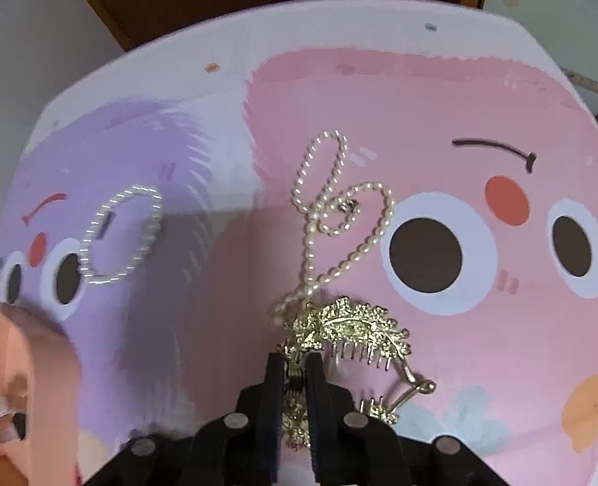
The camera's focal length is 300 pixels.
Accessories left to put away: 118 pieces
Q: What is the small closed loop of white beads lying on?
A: It is lying on the purple cartoon character printed on the surface.
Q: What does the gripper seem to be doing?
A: It seems to be picking up the gold-colored ornament.
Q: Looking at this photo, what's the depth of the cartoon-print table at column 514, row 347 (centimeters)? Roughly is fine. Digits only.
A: 12
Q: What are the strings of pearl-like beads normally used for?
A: Wearing as jewelry
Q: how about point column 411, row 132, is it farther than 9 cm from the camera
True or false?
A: true
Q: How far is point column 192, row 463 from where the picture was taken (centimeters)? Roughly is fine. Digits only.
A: 5
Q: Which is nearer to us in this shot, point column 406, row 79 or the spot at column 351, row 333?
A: spot at column 351, row 333
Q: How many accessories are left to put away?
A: 118 pieces
